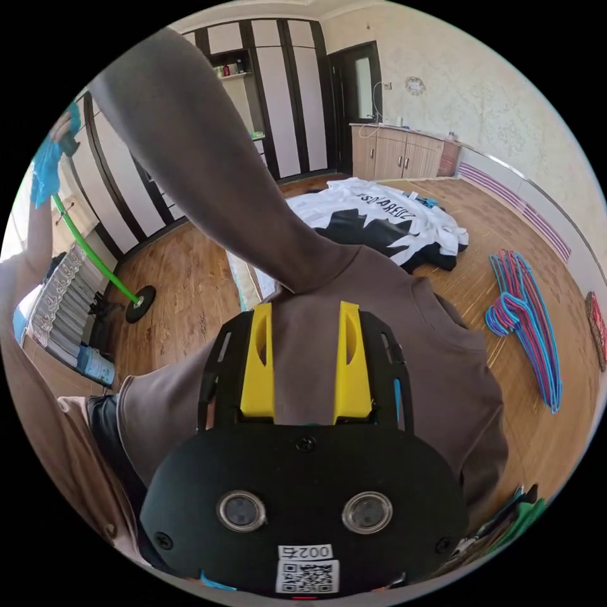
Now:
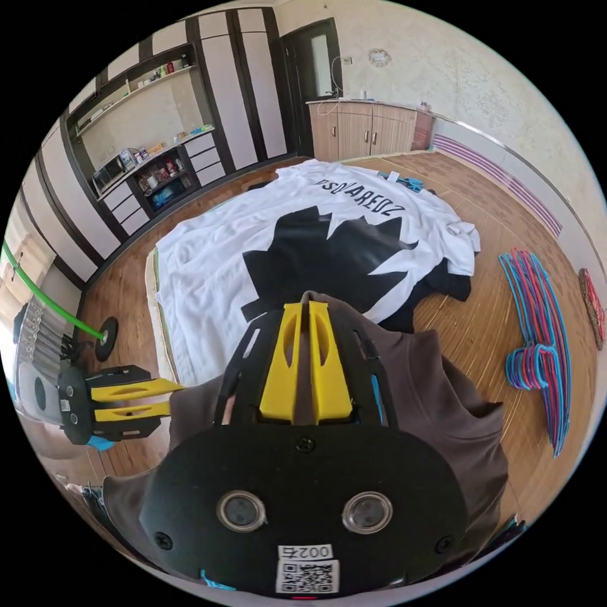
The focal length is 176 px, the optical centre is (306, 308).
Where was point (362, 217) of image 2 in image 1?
[387, 219]
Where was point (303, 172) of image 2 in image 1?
[347, 186]
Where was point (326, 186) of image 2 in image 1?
[364, 198]
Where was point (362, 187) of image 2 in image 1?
[389, 200]
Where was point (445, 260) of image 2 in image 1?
[437, 244]
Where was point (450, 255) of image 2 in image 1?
[441, 242]
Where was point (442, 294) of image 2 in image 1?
[434, 266]
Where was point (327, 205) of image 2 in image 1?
[364, 209]
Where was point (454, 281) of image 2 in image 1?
[444, 259]
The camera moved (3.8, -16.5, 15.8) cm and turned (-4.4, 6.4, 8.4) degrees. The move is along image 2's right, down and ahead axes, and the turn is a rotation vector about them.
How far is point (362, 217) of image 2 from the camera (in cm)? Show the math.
Match in image 1: (387, 219)
Lens distortion: too large to triangulate
Estimated depth ≈ 35.2 cm
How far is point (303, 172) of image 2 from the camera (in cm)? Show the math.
Match in image 1: (347, 186)
Lens distortion: too large to triangulate
Estimated depth ≈ 49.4 cm
